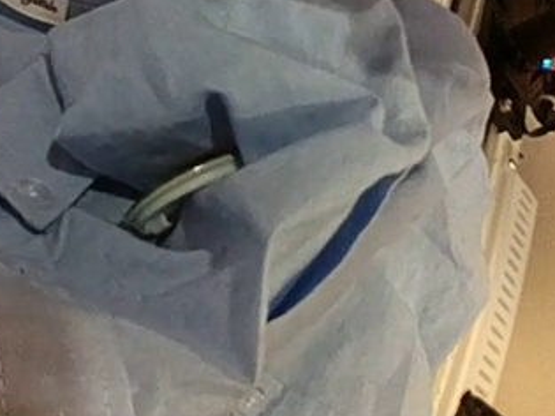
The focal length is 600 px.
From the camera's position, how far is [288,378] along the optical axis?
245mm

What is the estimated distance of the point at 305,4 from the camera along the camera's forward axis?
0.15 meters

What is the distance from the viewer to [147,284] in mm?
131

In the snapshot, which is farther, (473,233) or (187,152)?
(473,233)

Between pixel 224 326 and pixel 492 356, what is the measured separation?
1.063 feet

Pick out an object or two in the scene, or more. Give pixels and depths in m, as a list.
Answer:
- brooch (178, 193): 0.145 m

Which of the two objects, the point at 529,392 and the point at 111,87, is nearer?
the point at 111,87

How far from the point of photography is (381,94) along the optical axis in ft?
0.52

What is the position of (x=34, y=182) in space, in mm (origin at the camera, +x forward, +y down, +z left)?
(170, -7, 72)

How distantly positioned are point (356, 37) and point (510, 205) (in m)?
0.32

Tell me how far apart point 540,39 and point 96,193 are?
1.310ft

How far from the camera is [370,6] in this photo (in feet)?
0.55

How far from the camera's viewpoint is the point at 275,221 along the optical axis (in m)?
0.12

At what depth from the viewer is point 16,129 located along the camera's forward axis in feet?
0.57

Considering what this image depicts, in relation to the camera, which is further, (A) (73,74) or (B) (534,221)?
(B) (534,221)

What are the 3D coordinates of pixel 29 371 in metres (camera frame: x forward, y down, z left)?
(0.100, 0.031, 0.044)

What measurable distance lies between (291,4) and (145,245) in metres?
0.07

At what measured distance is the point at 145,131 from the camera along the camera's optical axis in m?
0.15
